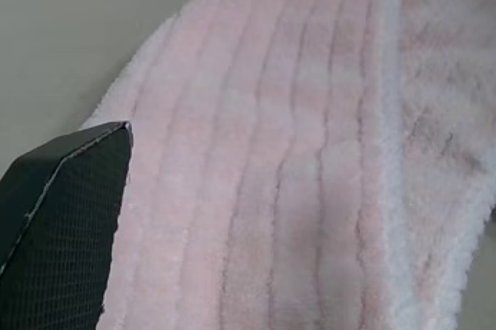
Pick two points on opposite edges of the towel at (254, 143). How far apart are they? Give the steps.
Physical size: about 12.5 cm
Endpoints: (109, 89), (482, 228)
Size in the image = sqrt((482 - 109)^2 + (228 - 89)^2) = 398 px
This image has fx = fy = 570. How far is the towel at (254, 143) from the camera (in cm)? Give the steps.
Distance from the camera = focal length * physical size / size in the image = 570 * 12.5 / 398 = 17.9 cm
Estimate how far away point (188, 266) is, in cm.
14.6
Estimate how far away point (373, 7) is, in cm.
24.4
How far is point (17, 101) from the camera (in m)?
0.199
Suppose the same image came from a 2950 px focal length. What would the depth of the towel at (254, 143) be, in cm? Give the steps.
Distance from the camera = focal length * physical size / size in the image = 2950 * 12.5 / 398 = 92.7 cm
